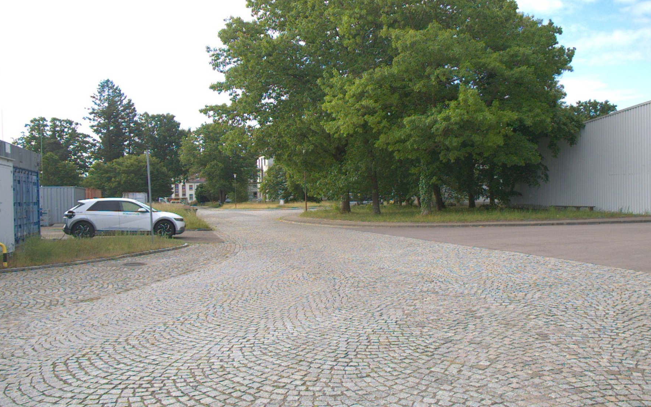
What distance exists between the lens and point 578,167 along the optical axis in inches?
1374

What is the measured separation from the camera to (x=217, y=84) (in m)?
39.6

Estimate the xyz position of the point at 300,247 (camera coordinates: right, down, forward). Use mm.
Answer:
(-775, 1325, 18588)

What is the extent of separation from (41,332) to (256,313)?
2644mm

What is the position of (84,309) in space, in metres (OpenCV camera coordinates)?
(-3.67, 1.54, 9.13)

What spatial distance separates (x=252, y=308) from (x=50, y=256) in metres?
9.56

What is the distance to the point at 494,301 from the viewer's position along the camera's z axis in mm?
8145

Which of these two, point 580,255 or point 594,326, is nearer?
point 594,326

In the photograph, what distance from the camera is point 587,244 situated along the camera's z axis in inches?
624

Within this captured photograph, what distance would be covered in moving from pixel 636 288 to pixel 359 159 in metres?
26.8

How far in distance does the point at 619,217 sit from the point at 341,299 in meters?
22.9

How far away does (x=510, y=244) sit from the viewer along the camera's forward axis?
16.5 meters

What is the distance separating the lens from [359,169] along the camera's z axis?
35806 millimetres

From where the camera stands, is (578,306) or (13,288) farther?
(13,288)

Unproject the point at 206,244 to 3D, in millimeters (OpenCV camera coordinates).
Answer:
(-4227, 1397, 21192)

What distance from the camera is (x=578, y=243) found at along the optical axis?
15997 millimetres

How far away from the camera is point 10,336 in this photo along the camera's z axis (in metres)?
7.33

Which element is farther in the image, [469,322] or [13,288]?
[13,288]

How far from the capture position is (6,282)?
12611 millimetres

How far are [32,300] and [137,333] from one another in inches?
185

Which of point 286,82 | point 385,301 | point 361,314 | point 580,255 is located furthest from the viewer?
point 286,82

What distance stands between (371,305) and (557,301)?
2519mm

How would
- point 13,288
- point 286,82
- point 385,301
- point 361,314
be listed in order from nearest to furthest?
point 361,314 → point 385,301 → point 13,288 → point 286,82
